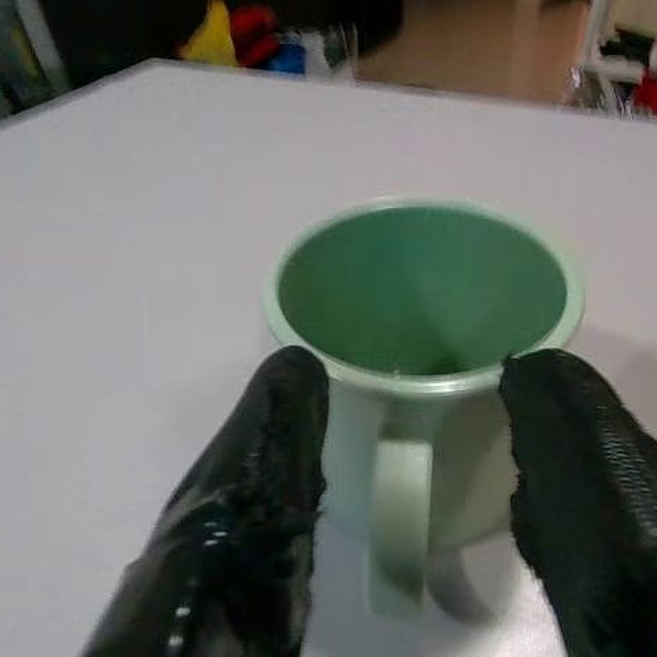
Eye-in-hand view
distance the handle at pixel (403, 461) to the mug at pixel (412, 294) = 4 in
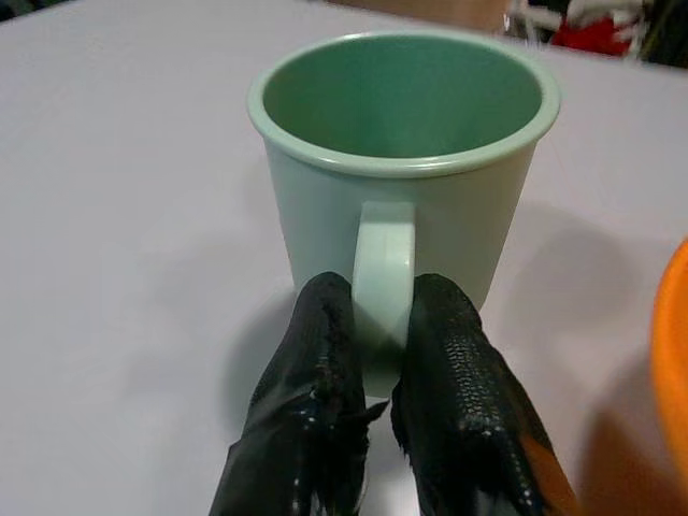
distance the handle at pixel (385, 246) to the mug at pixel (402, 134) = 4 in
